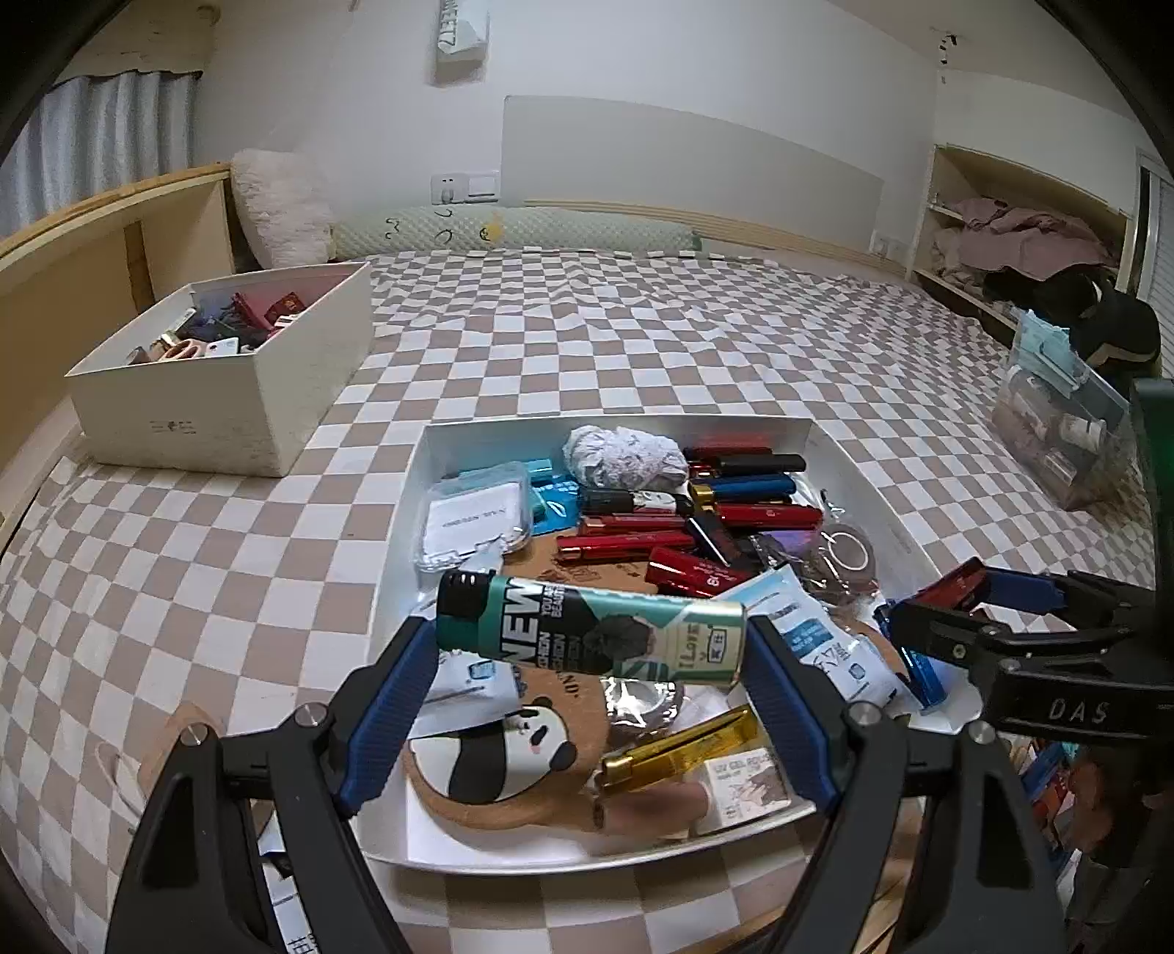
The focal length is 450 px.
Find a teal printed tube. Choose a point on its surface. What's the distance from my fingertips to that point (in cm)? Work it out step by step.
Where the fingertips would meet: at (582, 621), depth: about 13.1 cm
Teal printed tube: at (650, 637), depth: about 10.2 cm
Ahead = object depth - fingertip depth = 10.2 - 13.1 = -2.9 cm
Right of the fingertips: about 1.6 cm
Down from the fingertips: about -0.3 cm
Total distance = sqrt(ahead^2 + right^2 + down^2) = sqrt((-2.9)^2 + 1.6^2 + (-0.3)^2) = 3.3 cm
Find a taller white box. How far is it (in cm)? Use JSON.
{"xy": [230, 412], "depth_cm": 27.0}
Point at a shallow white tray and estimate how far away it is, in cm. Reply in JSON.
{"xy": [397, 829], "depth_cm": 14.2}
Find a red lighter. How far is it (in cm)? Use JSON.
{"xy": [621, 544], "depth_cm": 25.2}
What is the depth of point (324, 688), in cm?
19.3
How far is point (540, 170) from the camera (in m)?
0.893
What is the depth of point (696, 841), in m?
0.123
